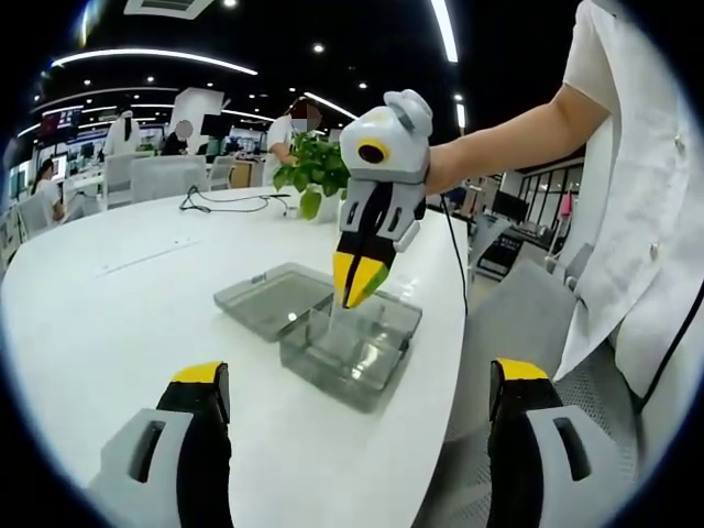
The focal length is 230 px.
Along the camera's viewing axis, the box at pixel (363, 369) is 21.2 cm out.
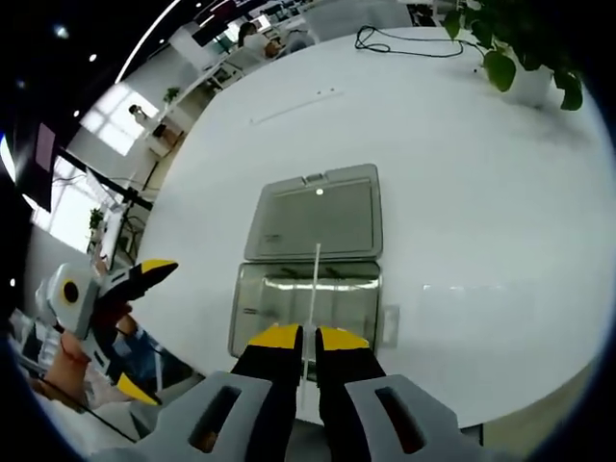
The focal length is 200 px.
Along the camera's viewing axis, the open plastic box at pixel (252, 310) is 23.8 cm out.
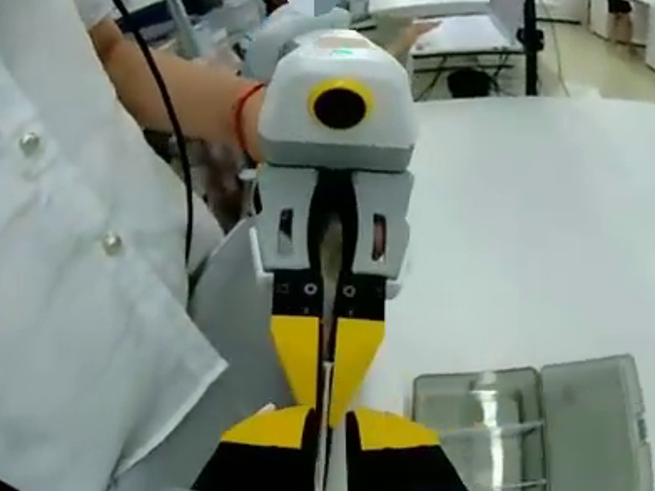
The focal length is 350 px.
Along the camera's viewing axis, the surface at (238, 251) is 33.1 cm out.
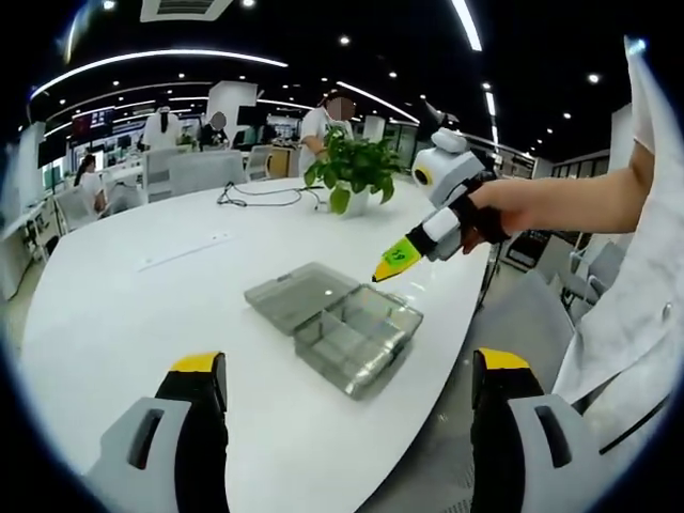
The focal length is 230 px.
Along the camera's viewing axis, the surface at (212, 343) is 26.0 cm out.
